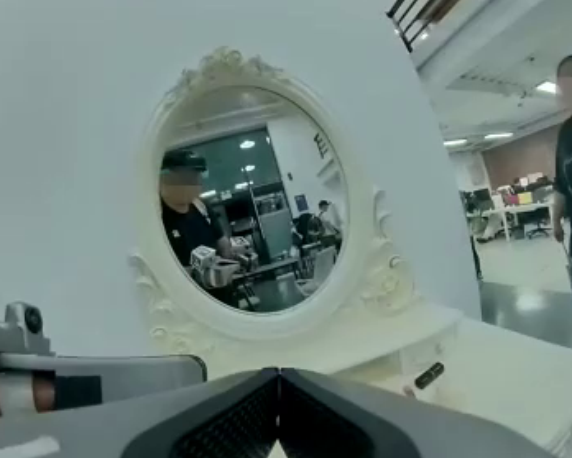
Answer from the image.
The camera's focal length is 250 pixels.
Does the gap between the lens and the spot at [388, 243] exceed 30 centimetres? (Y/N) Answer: Y.
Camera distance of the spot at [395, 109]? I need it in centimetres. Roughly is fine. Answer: 67 centimetres.
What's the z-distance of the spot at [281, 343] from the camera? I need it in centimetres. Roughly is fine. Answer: 53 centimetres.
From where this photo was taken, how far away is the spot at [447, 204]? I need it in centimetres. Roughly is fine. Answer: 69 centimetres.
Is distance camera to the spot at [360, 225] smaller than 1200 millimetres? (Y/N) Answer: Y.
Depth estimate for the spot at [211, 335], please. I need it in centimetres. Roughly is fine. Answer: 51 centimetres.
